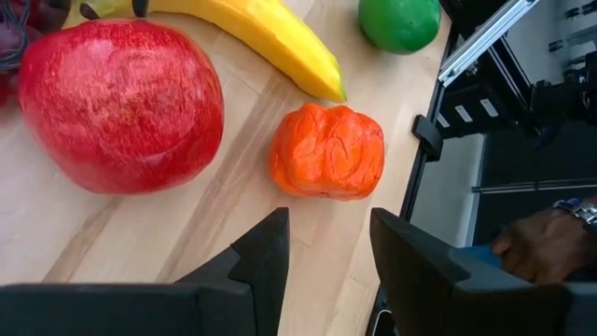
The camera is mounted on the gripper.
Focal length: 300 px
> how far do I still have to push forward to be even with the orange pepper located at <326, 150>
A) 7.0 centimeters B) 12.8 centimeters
A) 7.0 centimeters
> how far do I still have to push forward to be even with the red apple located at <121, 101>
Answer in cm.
1.3 centimeters
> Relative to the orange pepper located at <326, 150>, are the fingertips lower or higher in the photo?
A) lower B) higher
A) lower
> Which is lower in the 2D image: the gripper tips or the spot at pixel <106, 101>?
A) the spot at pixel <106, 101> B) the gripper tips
B) the gripper tips
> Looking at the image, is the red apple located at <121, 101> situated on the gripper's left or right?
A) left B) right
A) left
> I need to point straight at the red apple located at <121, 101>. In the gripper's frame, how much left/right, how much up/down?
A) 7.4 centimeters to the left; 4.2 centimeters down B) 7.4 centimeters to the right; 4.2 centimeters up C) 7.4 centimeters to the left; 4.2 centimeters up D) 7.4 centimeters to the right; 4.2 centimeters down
C) 7.4 centimeters to the left; 4.2 centimeters up
